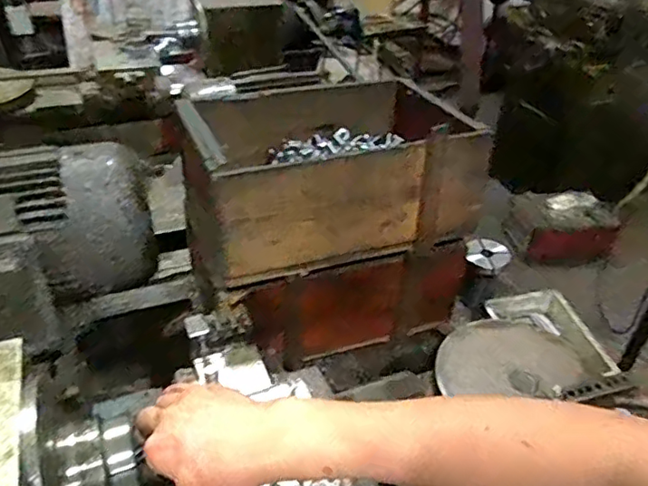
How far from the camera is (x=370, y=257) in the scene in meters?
0.738

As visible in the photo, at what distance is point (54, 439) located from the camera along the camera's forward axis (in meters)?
0.424

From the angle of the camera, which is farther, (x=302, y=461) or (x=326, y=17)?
(x=326, y=17)

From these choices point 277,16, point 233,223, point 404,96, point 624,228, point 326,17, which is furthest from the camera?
point 624,228

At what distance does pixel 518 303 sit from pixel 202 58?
92.0 cm

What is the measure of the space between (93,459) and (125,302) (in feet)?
1.775

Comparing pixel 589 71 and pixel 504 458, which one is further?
pixel 589 71

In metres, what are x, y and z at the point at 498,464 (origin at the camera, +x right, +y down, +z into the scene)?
(0.103, 0.131, 0.335)

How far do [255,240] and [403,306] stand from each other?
0.959 ft

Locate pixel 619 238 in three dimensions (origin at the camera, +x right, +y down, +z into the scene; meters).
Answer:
(1.170, -0.016, 2.247)

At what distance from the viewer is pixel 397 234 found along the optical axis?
2.405ft

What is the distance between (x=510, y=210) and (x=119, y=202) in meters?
2.002

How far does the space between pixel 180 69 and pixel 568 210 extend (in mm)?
1644

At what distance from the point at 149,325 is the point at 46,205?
2.415 feet

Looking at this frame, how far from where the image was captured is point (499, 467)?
33.5 centimetres

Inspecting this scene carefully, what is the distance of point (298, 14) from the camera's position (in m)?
1.349

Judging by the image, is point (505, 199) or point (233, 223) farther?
point (505, 199)

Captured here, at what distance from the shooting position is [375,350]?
83.5cm

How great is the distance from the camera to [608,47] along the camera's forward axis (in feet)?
6.628

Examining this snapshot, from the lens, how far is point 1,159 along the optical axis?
2.214 feet

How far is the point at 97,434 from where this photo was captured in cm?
42.9

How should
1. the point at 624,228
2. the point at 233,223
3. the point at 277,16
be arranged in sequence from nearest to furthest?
the point at 233,223, the point at 277,16, the point at 624,228

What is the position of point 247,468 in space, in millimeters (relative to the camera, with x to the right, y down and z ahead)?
(-48, 142, 358)
